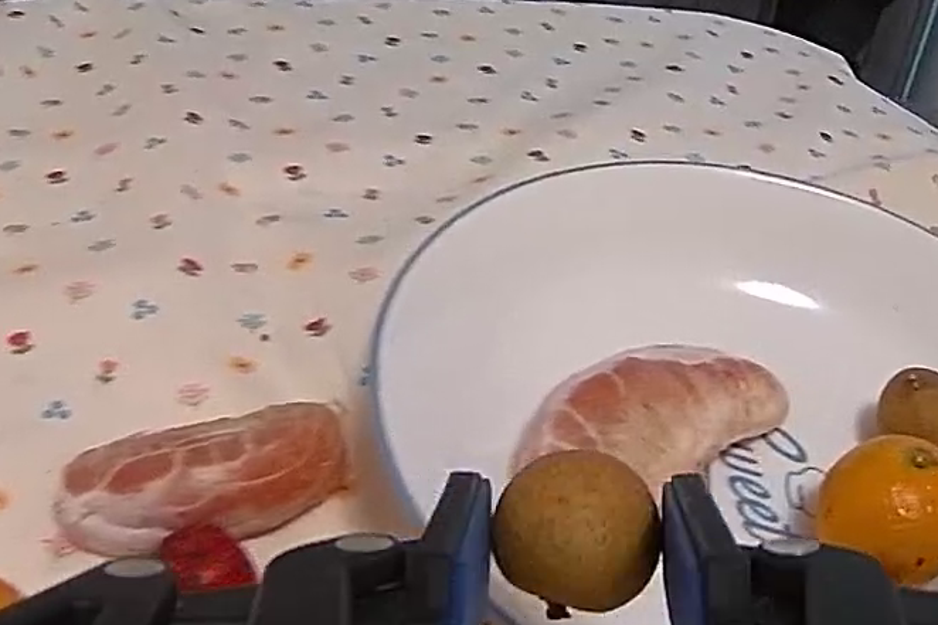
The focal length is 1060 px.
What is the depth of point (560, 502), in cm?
13.6
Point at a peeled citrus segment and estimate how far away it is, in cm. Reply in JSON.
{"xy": [658, 417], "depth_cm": 26.1}
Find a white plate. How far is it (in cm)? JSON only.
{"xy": [679, 240], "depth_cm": 32.3}
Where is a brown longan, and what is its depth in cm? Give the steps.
Pixel: (575, 547)
Endpoints: (571, 450), (582, 611)
Apparent size = √((582 − 571)² + (611 − 450)²) = 161 px
Real size ≈ 2.2 cm
Depth = focal length × real size / apparent size = 1060 × 2.2 / 161 = 14.5 cm
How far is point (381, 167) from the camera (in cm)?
37.3
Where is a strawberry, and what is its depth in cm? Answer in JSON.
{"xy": [207, 554], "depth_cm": 20.7}
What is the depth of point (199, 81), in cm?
39.0
